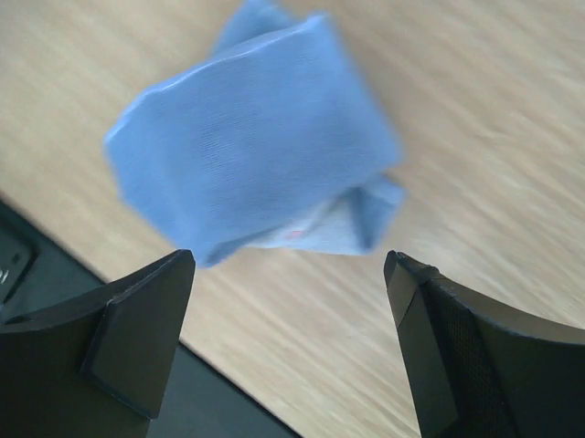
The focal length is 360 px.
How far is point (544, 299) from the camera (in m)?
0.260
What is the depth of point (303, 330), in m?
0.288
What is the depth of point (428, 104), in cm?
25.1
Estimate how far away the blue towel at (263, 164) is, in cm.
23.0
